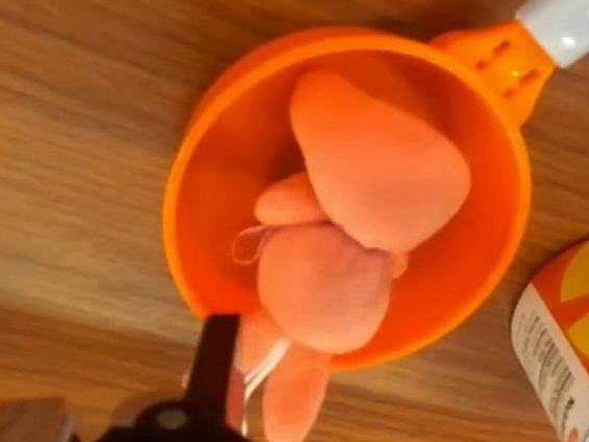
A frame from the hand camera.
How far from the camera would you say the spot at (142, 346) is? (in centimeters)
Depth: 23.3 centimeters.

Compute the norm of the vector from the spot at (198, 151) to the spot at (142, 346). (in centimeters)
Roughly 7.9 centimeters.

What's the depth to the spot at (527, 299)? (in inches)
It's roughly 8.7 inches from the lens.

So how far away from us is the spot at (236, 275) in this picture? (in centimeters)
Close to 19.3 centimeters.

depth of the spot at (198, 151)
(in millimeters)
It's roughly 180 millimeters from the lens.

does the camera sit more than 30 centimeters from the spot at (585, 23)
no

